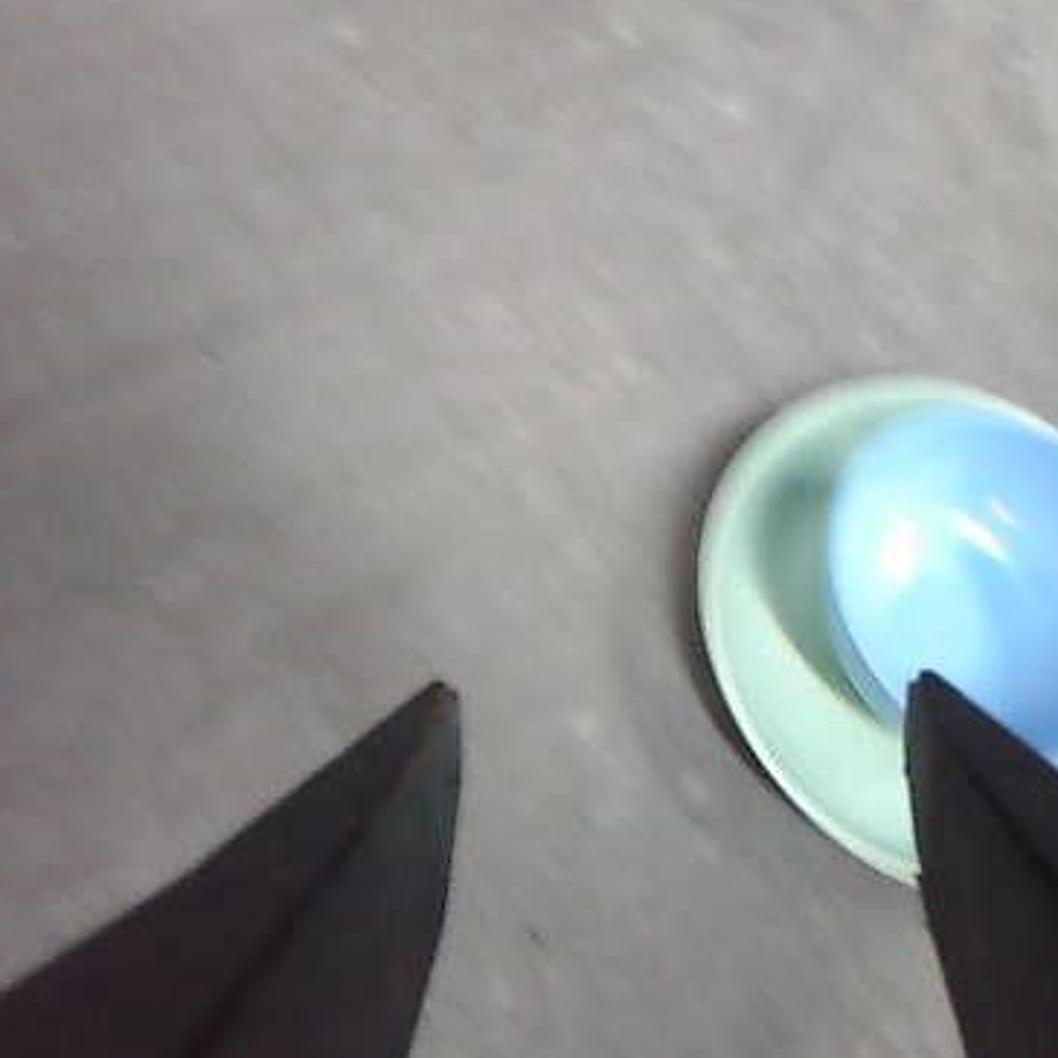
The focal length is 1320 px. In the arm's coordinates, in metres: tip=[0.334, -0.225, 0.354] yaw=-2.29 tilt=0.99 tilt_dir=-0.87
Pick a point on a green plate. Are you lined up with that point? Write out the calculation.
Green plate: at (818, 739)
Spot straight below the gripper: below the picture
Error right in the picture: about 0.117 m
Error up in the picture: about 0.125 m
Picture right, in the arm's axes = (cos(yaw), sin(yaw)) = (cos(-2.29), sin(-2.29)) = (-0.659, -0.752)
Picture up, in the arm's axes = (-sin(yaw), cos(yaw)) = (0.752, -0.659)
Move = error right * picture right + error up * picture up = 0.117 * (-0.659, -0.752) + 0.125 * (0.752, -0.659) = (0.017, -0.170) m
Target = tip + move = (0.334, -0.225) + (0.017, -0.170) = (0.351, -0.395) m
Distance to move = sqrt(0.017^2 + (-0.170)^2) = 0.171 m
Lined up (within 0.02 m)? 0.171 >= 0.02, so no
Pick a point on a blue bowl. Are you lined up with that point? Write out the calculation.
Blue bowl: at (998, 559)
Spot straight below the gripper: below the picture
Error right in the picture: about 0.193 m
Error up in the picture: about 0.201 m
Picture right, in the arm's axes = (cos(yaw), sin(yaw)) = (cos(-2.29), sin(-2.29)) = (-0.659, -0.752)
Picture up, in the arm's axes = (-sin(yaw), cos(yaw)) = (0.752, -0.659)
Move = error right * picture right + error up * picture up = 0.193 * (-0.659, -0.752) + 0.201 * (0.752, -0.659) = (0.024, -0.278) m
Target = tip + move = (0.334, -0.225) + (0.024, -0.278) = (0.358, -0.503) m
Distance to move = sqrt(0.024^2 + (-0.278)^2) = 0.279 m
Lined up (within 0.02 m)? 0.279 >= 0.02, so no
